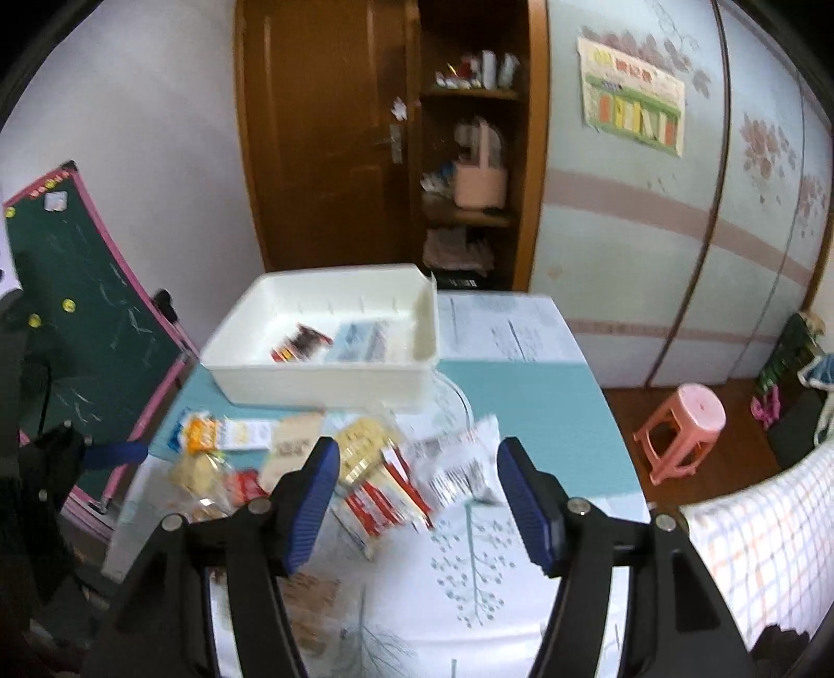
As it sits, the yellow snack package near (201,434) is 0.048 metres tall.
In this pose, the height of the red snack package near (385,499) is 0.030 metres.
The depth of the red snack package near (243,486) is 0.278 metres.
